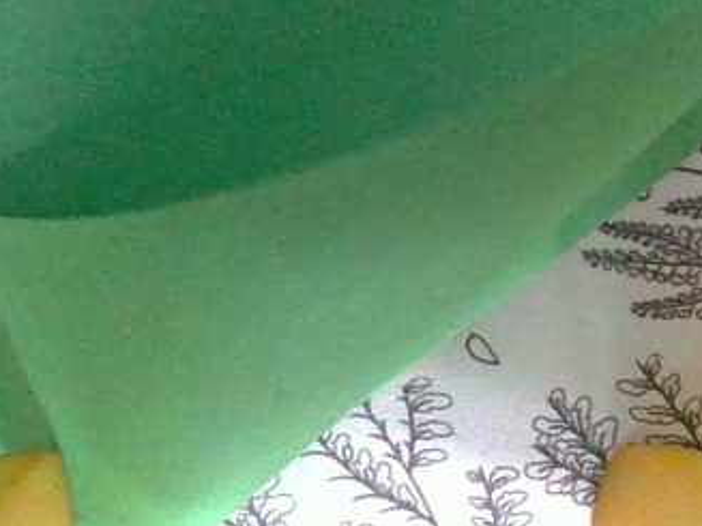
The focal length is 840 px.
Measured from the camera, the paper at <295, 61> is 3.2 in away.
From the paper at <295, 61> to the spot at <516, 155> it is 0.9 in.
The spot at <516, 155> is at a depth of 3.1 in.
The z-distance from the camera to the spot at <35, 481> is 3.4 in.
Seen from the camera, the spot at <275, 344> lies at a depth of 3.5 in.
